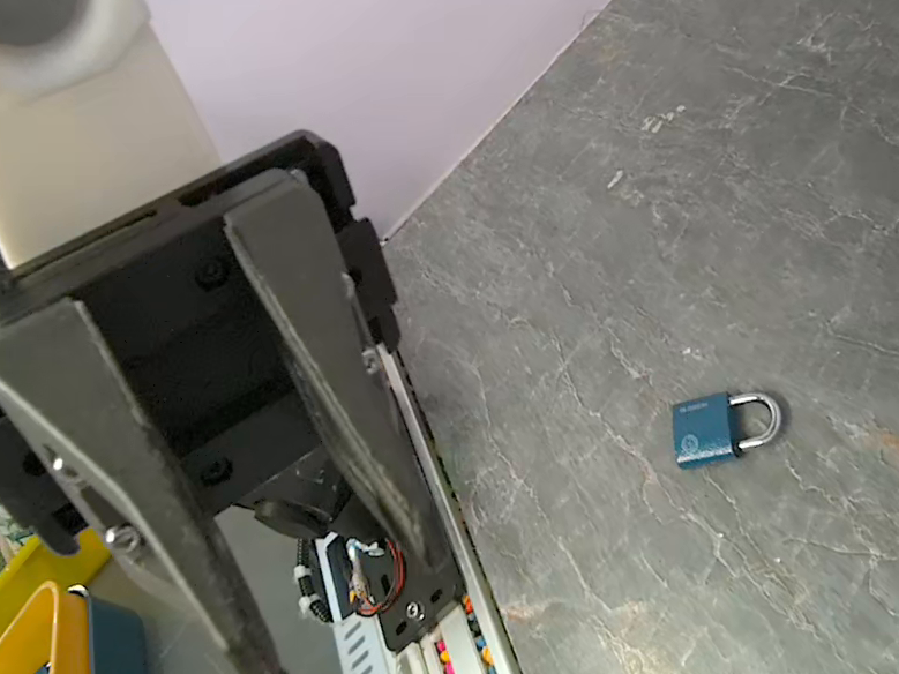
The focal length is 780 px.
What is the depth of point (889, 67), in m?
0.492
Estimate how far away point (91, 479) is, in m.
0.140
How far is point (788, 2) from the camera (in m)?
0.568
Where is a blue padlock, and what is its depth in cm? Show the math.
Pixel: (708, 440)
Endpoints: (674, 437), (783, 413)
Span in pixels = √((783 - 674)² + (437 - 413)²) = 112 px
Real span ≈ 6.3 cm
Depth = focal length · real span / span in pixels = 780 · 6.3 / 112 = 43.9 cm
